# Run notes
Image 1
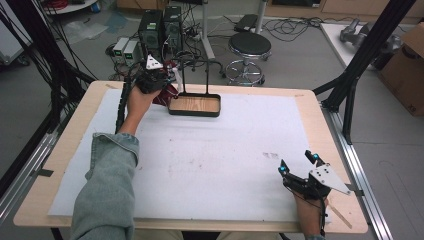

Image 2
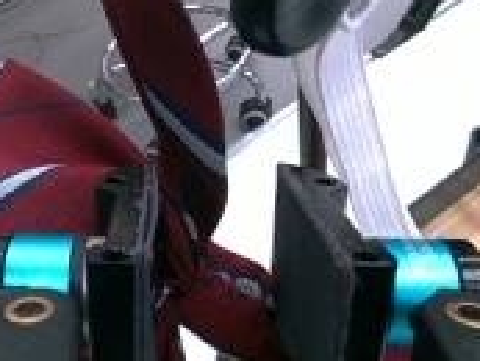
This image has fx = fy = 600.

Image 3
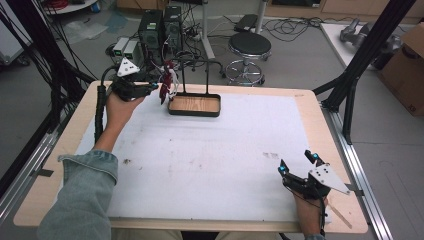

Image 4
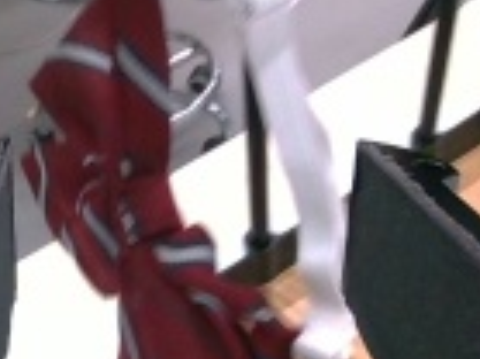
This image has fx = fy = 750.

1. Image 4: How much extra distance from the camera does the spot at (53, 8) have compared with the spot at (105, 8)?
166.6 cm
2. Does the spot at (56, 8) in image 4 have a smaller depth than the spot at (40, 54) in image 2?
No
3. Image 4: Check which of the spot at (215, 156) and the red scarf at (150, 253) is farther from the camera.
The spot at (215, 156)
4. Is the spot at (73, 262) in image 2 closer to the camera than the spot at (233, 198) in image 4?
Yes
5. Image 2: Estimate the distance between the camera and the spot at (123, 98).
139.7 cm
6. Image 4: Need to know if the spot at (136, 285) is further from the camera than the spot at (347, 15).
No
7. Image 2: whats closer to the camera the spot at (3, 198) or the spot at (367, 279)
The spot at (367, 279)
